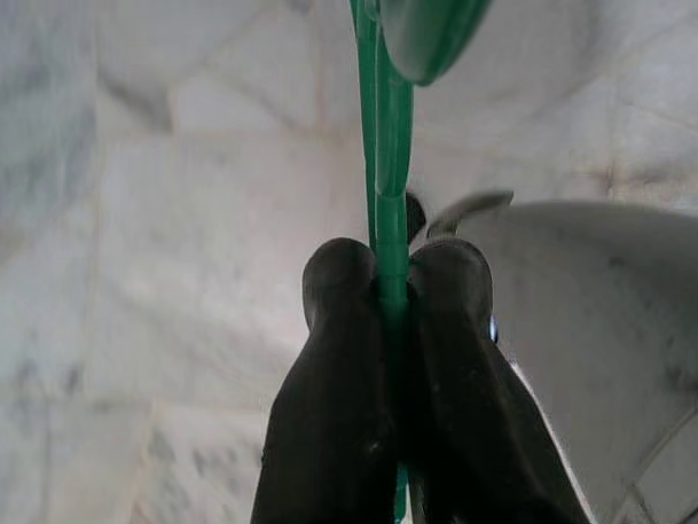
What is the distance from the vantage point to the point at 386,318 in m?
0.081

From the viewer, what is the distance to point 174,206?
61.1cm

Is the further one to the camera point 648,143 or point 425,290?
point 648,143

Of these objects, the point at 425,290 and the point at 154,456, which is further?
the point at 154,456

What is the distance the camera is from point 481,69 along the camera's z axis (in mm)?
548

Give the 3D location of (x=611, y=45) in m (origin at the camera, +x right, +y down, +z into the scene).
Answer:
(0.312, -0.258, 0.543)

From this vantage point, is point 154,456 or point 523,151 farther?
point 154,456

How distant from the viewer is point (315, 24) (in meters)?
0.539

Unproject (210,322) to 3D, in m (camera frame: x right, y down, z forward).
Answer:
(-0.193, 0.085, 0.638)

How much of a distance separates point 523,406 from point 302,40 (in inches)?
22.67

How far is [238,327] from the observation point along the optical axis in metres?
0.638

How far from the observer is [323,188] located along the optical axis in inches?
23.64

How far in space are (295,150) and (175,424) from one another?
0.426m

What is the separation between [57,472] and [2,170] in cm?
44.4

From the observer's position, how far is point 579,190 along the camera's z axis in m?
0.575

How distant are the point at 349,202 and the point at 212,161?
185 mm

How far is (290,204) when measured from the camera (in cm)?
60.8
